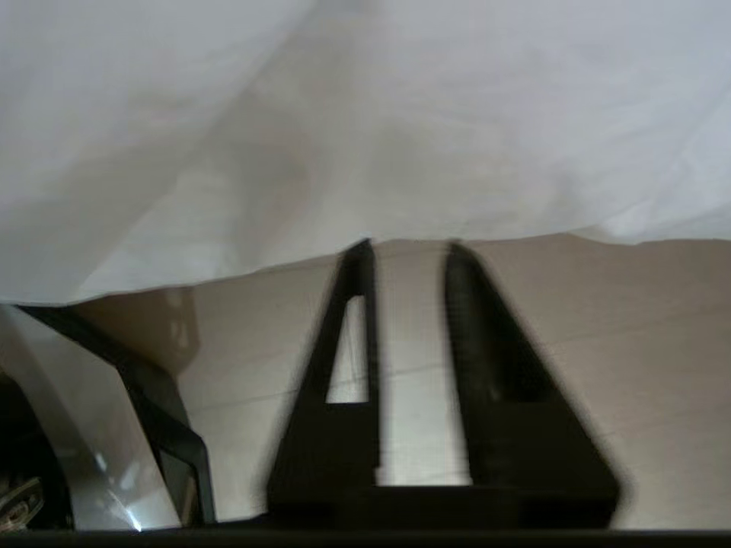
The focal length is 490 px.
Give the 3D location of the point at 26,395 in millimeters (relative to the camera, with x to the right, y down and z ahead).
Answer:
(-364, 130, 528)

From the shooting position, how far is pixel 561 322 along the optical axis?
0.912 meters

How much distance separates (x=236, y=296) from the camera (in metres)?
0.814

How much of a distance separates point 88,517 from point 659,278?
3.259ft

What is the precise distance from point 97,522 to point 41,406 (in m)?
0.144

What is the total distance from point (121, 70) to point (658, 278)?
101.3 centimetres

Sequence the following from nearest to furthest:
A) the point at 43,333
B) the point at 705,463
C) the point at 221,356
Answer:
1. the point at 43,333
2. the point at 221,356
3. the point at 705,463

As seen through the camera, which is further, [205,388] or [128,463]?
[205,388]

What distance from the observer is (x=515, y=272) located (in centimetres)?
87.0

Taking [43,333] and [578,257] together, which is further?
[578,257]

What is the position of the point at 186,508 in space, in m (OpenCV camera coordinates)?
(-0.222, 0.291, 0.610)

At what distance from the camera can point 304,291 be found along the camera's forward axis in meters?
0.839

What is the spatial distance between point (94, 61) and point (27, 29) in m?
0.019

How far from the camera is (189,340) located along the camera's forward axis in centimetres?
80.2

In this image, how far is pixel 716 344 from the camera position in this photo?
0.996 meters

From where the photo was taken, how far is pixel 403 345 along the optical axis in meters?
0.865

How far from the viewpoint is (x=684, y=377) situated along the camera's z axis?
1002mm

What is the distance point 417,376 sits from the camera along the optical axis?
878 mm

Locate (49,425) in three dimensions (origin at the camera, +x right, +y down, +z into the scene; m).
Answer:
(-0.343, 0.164, 0.534)

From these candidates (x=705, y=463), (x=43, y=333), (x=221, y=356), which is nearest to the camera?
(x=43, y=333)

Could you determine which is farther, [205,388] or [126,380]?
[205,388]

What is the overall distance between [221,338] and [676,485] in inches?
40.73

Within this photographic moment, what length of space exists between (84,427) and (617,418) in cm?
95.5
